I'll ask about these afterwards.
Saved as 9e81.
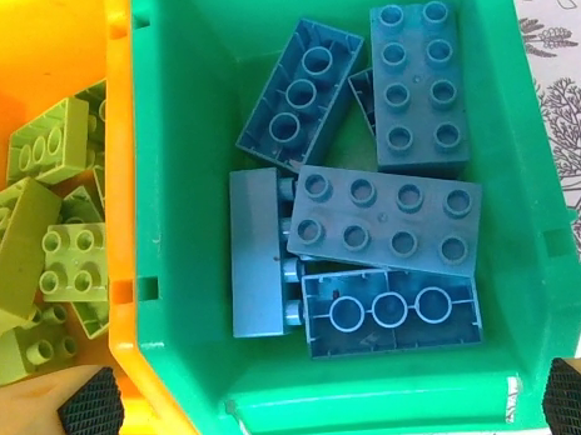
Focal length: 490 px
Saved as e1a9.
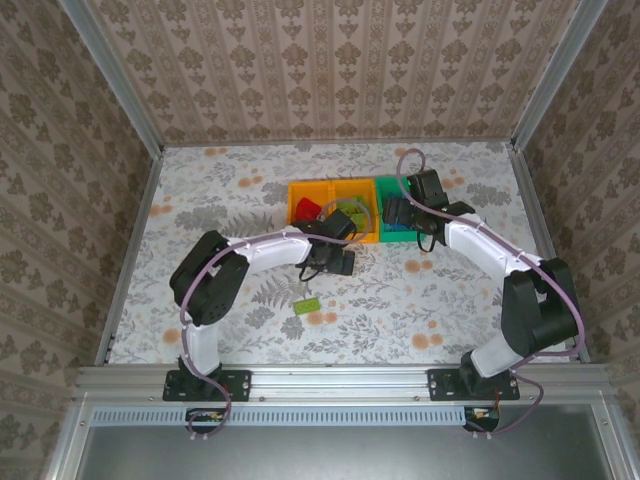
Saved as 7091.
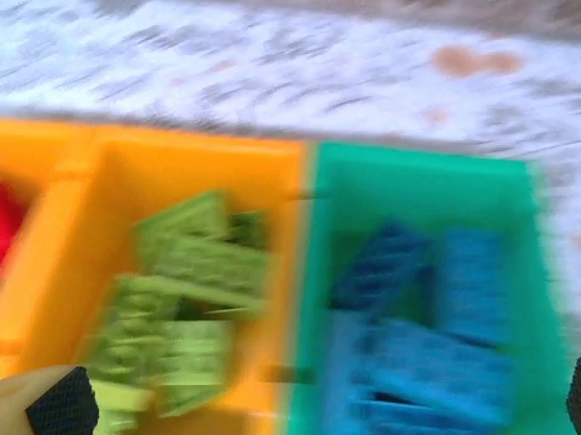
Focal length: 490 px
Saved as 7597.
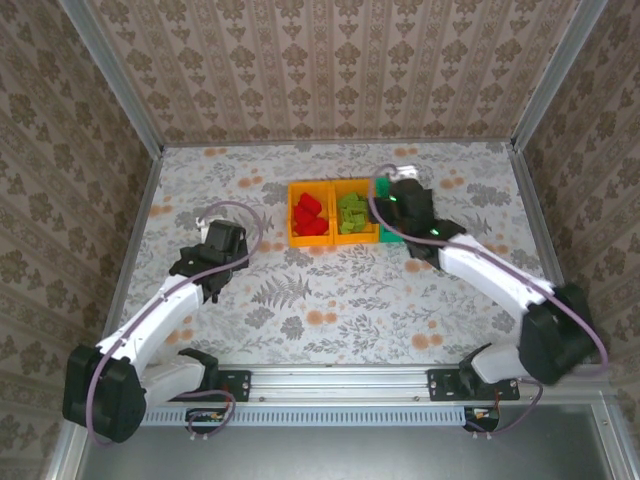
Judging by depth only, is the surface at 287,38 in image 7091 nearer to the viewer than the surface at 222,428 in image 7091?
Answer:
Nope
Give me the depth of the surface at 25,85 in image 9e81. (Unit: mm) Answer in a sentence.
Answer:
The surface at 25,85 in image 9e81 is at a depth of 240mm.
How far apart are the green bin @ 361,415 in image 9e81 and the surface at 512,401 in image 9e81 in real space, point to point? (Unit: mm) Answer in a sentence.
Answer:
The green bin @ 361,415 in image 9e81 and the surface at 512,401 in image 9e81 sit about 49mm from each other.
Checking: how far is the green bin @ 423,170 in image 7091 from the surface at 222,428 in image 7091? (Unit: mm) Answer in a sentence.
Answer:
The distance from the green bin @ 423,170 in image 7091 to the surface at 222,428 in image 7091 is 174mm.
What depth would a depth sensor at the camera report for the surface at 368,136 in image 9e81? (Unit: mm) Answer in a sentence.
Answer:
The z-distance from the camera to the surface at 368,136 in image 9e81 is 210mm.
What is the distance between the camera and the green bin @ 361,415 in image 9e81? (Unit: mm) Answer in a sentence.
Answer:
The photo places the green bin @ 361,415 in image 9e81 at a depth of 163mm.
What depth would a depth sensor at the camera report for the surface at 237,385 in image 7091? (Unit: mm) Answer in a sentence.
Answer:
Judging by eye, the surface at 237,385 in image 7091 is 276mm from the camera.
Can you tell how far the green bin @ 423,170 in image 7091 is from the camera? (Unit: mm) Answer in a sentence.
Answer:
Relative to the camera, the green bin @ 423,170 in image 7091 sits at a depth of 256mm.
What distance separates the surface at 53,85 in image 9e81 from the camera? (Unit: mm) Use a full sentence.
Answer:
The distance between the camera and the surface at 53,85 in image 9e81 comes out to 242mm.
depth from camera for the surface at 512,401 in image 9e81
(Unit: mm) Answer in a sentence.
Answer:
The z-distance from the camera to the surface at 512,401 in image 9e81 is 149mm.
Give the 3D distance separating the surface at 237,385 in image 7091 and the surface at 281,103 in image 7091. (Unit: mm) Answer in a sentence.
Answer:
Taking depth into account, the surface at 237,385 in image 7091 and the surface at 281,103 in image 7091 are 214mm apart.
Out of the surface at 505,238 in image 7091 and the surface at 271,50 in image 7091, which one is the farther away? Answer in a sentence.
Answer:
Between the surface at 505,238 in image 7091 and the surface at 271,50 in image 7091, the more distant from the lens is the surface at 271,50 in image 7091.
